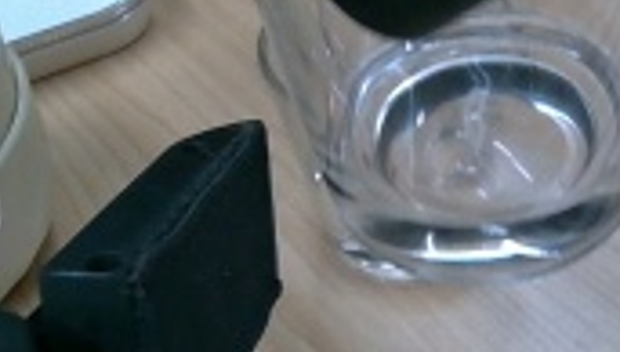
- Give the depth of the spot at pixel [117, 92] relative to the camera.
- Approximately 36.2 centimeters
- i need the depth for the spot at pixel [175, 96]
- Approximately 35.4 centimeters
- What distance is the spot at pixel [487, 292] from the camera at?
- Approximately 25.8 centimeters
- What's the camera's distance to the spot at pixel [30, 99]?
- Approximately 26.9 centimeters
